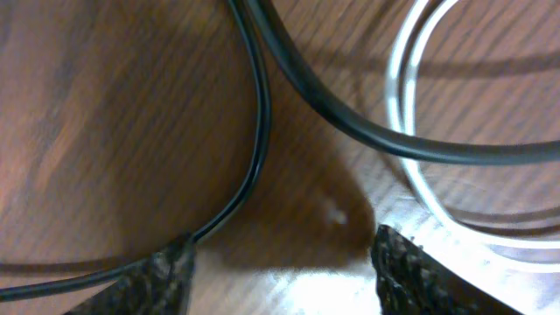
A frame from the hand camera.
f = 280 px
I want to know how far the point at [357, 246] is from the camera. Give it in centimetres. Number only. 9.9
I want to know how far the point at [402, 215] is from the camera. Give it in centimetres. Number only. 9.7
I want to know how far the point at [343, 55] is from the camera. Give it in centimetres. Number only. 8.9
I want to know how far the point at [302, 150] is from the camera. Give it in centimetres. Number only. 9.4
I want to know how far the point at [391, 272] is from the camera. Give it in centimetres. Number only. 7.9
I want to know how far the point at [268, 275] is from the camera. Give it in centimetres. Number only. 10.2
